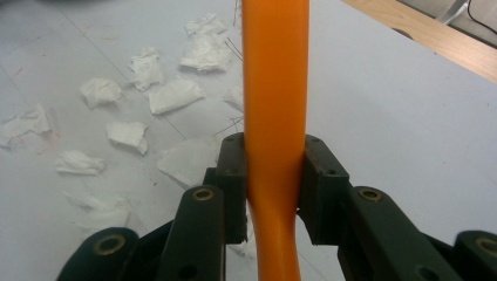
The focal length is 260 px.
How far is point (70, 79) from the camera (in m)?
0.277
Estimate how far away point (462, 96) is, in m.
0.281
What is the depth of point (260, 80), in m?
0.082
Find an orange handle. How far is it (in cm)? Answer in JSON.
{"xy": [274, 19], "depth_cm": 7.8}
